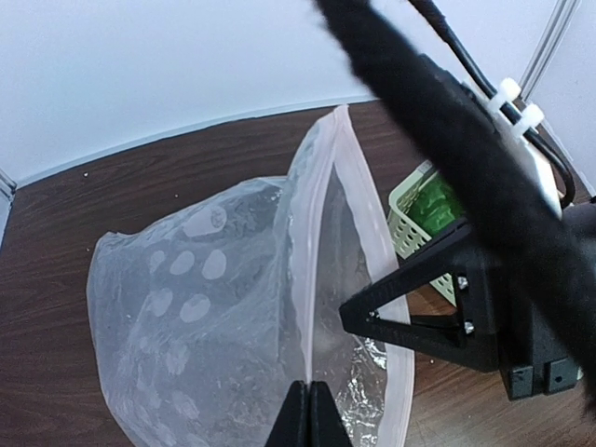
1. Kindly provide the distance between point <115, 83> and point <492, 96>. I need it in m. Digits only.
0.508
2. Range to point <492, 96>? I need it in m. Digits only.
0.101
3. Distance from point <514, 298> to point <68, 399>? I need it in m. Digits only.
0.462
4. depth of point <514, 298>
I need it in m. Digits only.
0.107
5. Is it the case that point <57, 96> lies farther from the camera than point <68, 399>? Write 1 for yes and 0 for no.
1
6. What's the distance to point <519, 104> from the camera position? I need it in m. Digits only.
0.549
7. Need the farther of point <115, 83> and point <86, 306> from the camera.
point <115, 83>
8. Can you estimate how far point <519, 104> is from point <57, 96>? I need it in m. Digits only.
0.904
